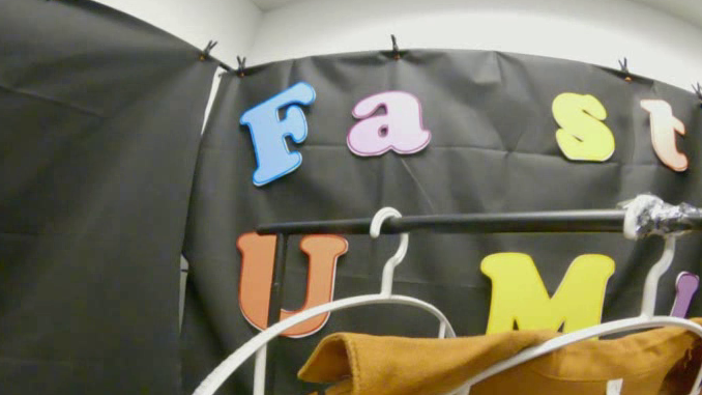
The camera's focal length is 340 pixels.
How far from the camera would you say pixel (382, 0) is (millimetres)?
1542
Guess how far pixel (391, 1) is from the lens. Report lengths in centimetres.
151.7
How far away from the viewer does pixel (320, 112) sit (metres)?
0.913
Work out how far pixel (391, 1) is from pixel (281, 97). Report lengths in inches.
45.1
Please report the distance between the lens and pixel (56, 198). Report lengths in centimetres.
52.9
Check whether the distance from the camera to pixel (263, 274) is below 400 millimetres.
No
